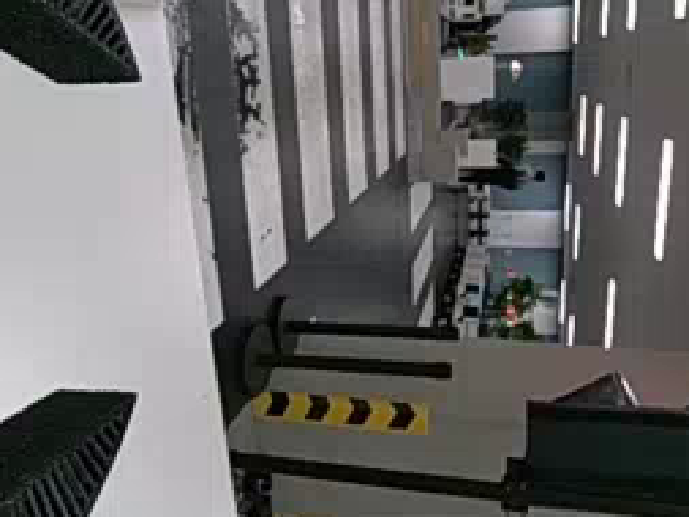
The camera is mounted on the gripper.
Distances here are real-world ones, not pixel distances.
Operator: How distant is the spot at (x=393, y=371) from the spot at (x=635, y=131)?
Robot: My estimate is 6.40 meters.
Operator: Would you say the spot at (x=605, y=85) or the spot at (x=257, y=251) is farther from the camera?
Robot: I think the spot at (x=605, y=85).
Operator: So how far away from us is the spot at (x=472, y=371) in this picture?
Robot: 2.87 meters or so.
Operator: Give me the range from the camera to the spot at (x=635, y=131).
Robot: Maybe 7.41 meters.
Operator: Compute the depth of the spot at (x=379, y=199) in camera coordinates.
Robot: The depth is 5.22 meters.
